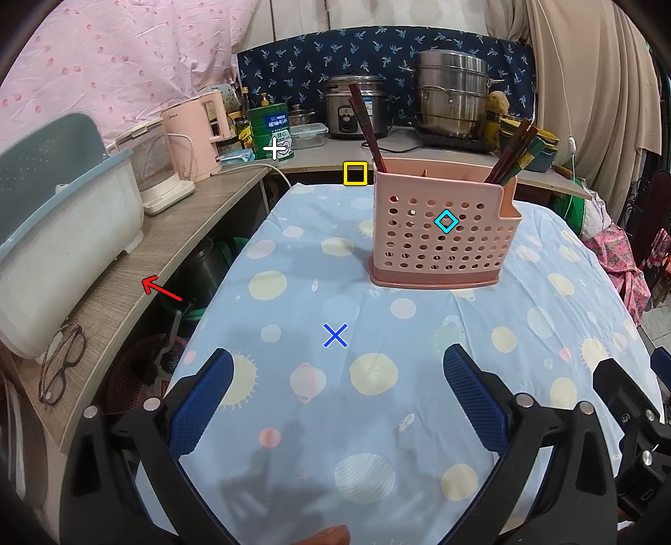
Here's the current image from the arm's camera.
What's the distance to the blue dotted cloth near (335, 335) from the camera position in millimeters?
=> The camera is 270 millimeters from the blue dotted cloth near (335, 335).
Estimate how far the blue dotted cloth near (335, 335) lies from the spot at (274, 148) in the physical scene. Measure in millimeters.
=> ~635 millimeters
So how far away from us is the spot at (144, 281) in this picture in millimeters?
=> Estimated at 293 millimeters.
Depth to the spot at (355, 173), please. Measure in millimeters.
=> It's 675 millimeters away.
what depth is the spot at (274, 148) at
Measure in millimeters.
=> Approximately 692 millimeters.
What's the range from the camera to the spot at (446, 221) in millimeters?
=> Roughly 252 millimeters.
